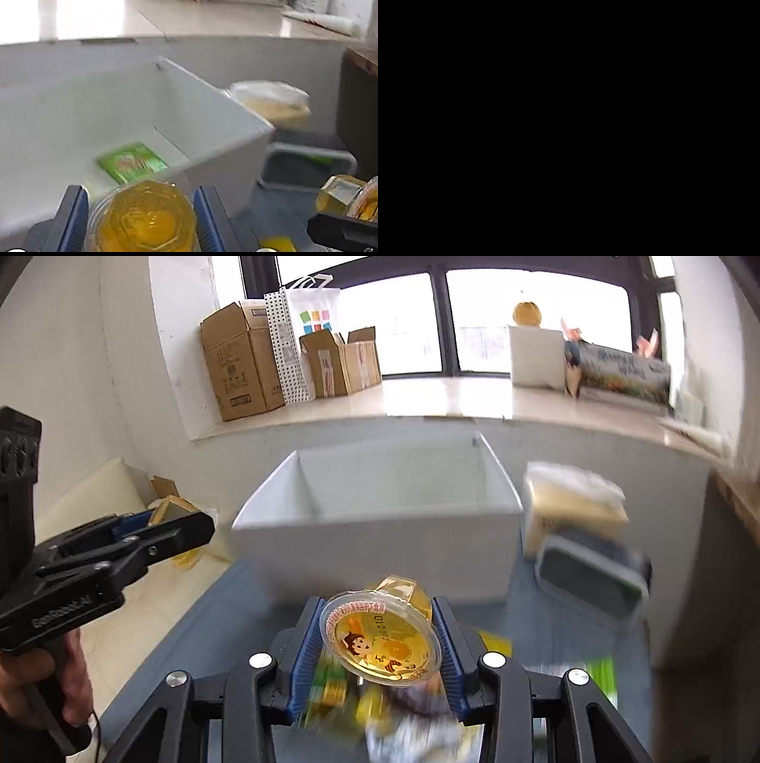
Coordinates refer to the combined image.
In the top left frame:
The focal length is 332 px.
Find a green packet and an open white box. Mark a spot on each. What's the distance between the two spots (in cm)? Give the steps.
Green packet: pixel (132, 161), depth: about 42.7 cm
Open white box: pixel (105, 133), depth: about 46.7 cm
Offset in the image plane: about 5.2 cm
Depth offset = 46.7 - 42.7 = 4.0 cm
Straight-line distance = sqrt(offset in the image plane^2 + depth offset^2) = sqrt(5.2^2 + 4.0^2) = 6.6 cm
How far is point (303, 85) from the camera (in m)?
0.69
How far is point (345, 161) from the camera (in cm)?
37.6
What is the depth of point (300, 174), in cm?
40.0
